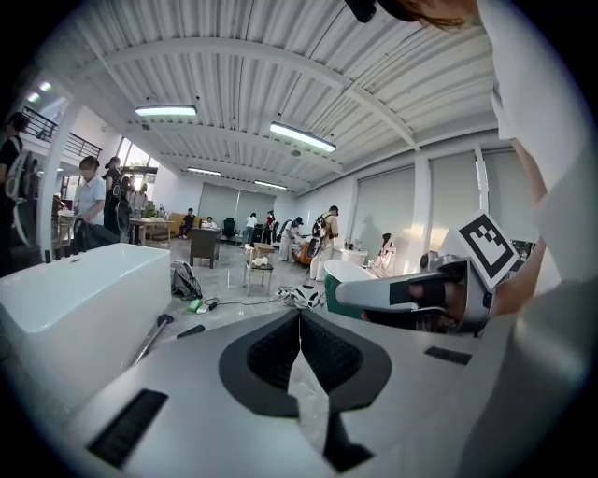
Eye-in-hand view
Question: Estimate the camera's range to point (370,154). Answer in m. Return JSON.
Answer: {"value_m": 2.53}

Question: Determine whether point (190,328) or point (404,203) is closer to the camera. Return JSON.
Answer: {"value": "point (190,328)"}

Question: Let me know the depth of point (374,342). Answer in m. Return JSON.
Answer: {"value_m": 0.06}

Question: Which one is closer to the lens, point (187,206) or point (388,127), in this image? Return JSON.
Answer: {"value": "point (388,127)"}

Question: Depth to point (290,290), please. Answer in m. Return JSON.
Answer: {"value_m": 2.19}

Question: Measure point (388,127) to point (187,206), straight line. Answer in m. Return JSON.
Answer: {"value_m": 6.21}

